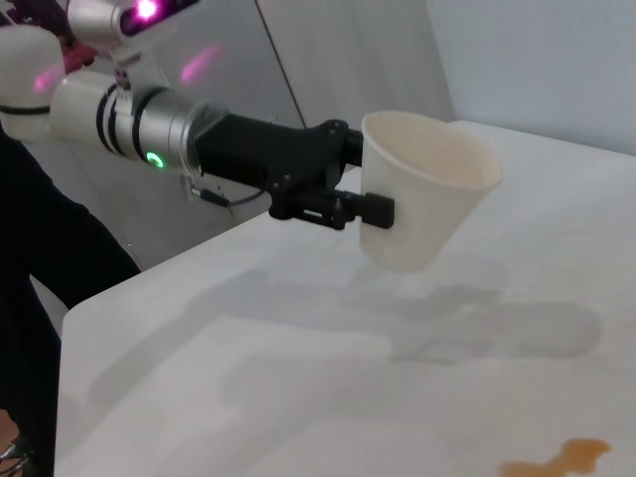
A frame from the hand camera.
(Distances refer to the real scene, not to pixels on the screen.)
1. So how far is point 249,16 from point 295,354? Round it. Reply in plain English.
Going straight from point 249,16 to point 295,354 covers 53 in.
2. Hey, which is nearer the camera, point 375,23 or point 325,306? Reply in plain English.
Of the two, point 375,23 and point 325,306, the one nearest the camera is point 325,306.
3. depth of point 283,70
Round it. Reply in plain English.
The image puts point 283,70 at a depth of 68 in.
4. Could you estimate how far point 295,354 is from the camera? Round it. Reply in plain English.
Measured from the camera, point 295,354 is 20 in away.
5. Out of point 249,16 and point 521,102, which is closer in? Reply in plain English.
Between point 249,16 and point 521,102, the one that comes first in depth is point 521,102.
